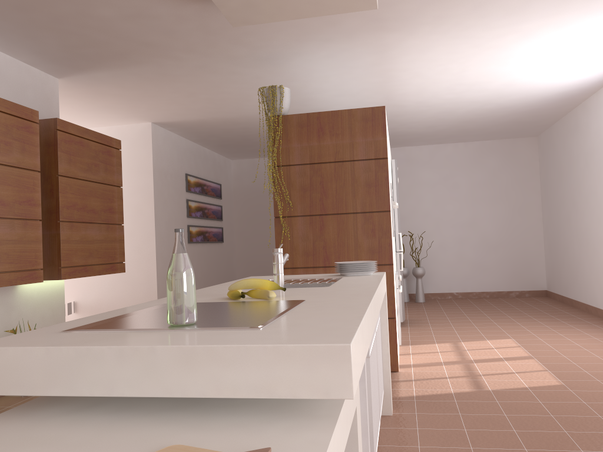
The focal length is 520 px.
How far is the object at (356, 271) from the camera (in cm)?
291.4
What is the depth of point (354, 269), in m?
2.904
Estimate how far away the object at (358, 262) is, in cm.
291.5
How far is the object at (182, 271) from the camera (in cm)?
126.2
